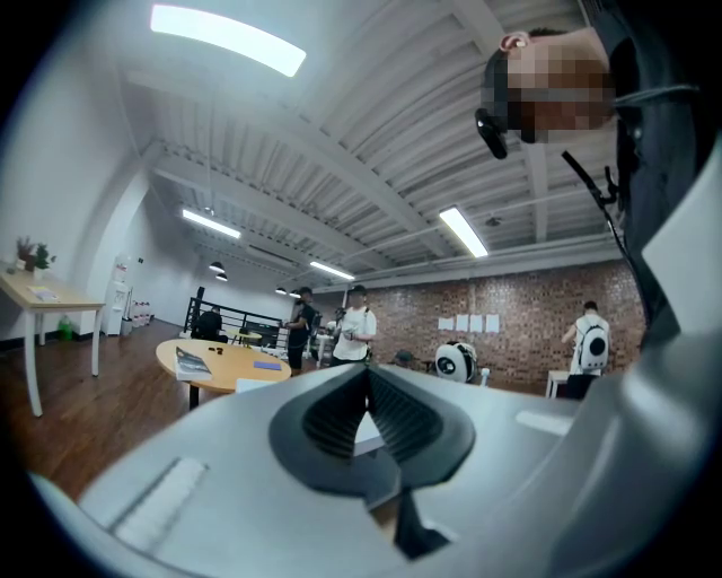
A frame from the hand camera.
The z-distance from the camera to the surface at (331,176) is 2.0 m.
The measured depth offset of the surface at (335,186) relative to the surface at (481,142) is 1.0 m.
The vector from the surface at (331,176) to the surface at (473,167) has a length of 1.7 m.
